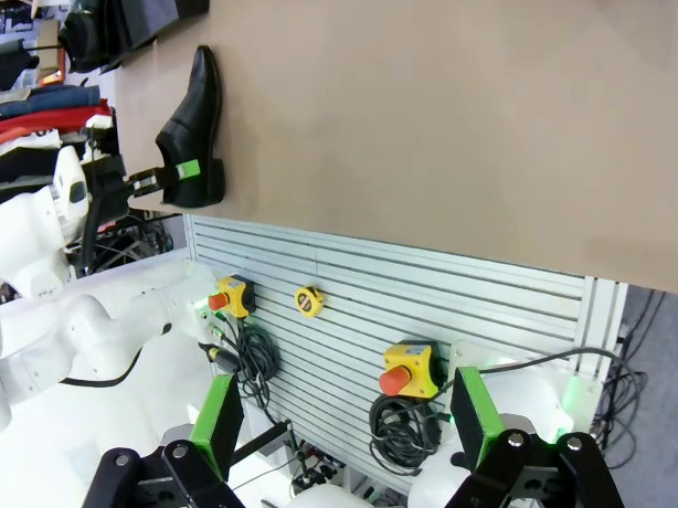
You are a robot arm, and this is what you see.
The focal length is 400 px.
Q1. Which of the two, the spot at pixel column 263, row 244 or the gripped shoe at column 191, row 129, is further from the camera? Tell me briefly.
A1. That's the spot at pixel column 263, row 244.

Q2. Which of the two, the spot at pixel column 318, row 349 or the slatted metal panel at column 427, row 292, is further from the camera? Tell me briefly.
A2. That's the spot at pixel column 318, row 349.

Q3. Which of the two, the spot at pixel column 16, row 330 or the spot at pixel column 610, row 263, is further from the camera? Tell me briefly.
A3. That's the spot at pixel column 16, row 330.

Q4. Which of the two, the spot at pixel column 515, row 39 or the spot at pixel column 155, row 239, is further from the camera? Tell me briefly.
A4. That's the spot at pixel column 155, row 239.

